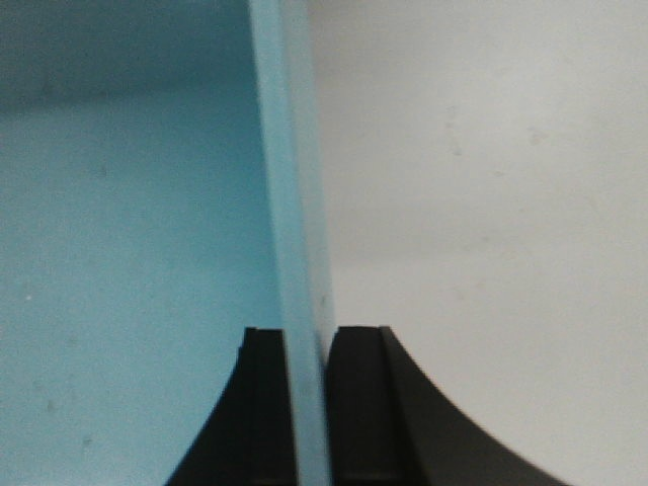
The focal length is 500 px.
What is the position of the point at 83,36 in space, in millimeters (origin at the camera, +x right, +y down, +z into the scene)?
(-91, -72, 192)

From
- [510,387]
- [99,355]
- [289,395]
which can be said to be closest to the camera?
[289,395]

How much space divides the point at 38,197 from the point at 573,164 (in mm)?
296

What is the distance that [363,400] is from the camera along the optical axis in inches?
3.55

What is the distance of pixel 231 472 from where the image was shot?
0.231ft

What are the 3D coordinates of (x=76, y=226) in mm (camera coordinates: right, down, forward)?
(-94, 0, 192)

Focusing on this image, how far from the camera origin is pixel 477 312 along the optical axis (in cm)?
32.4

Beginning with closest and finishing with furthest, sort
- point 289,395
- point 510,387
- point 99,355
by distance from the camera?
point 289,395, point 99,355, point 510,387

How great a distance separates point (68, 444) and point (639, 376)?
0.312m

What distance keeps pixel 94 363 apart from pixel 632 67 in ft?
1.112

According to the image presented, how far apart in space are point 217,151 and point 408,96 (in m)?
0.172

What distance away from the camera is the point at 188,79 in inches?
7.76

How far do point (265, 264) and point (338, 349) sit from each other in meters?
0.102

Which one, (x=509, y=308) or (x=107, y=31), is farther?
(x=509, y=308)

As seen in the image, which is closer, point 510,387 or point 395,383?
point 395,383

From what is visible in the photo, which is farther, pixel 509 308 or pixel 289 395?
pixel 509 308

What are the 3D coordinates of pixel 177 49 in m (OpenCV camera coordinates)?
(-0.057, -0.069, 0.196)

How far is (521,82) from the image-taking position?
1.064 feet

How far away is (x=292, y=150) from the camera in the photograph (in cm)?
9.0

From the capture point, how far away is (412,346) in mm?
327

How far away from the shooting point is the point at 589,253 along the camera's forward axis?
12.44 inches

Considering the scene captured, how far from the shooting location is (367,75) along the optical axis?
1.075 feet

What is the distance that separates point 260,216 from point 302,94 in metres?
0.141
